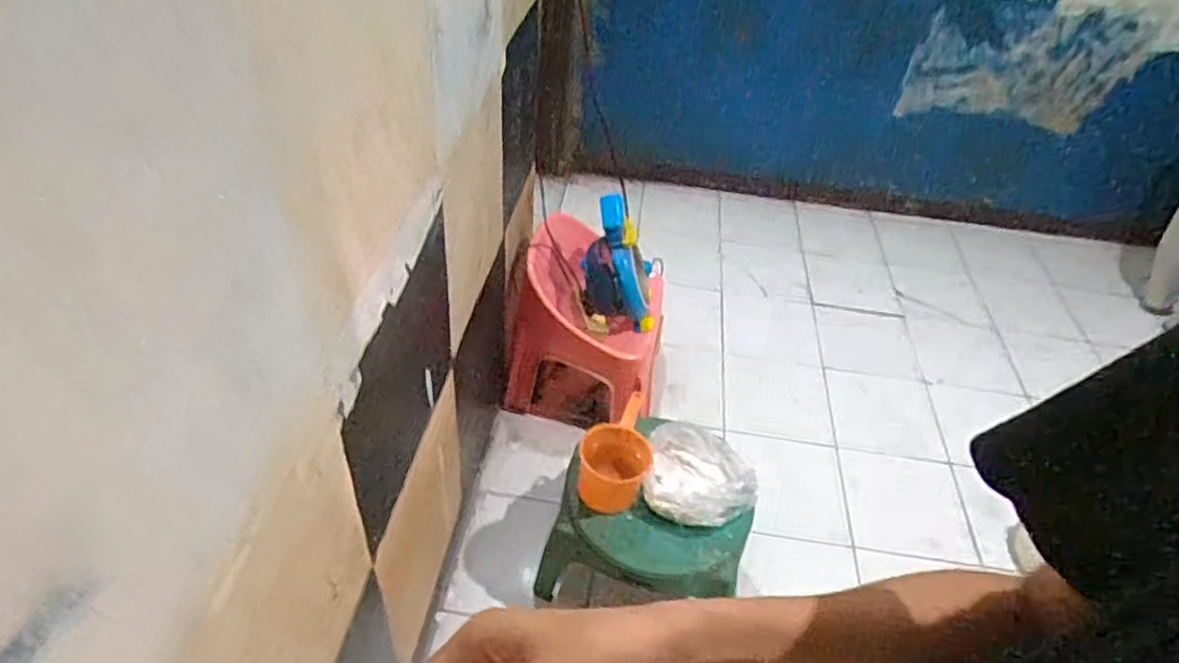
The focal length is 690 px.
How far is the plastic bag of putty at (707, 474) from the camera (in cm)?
138.8
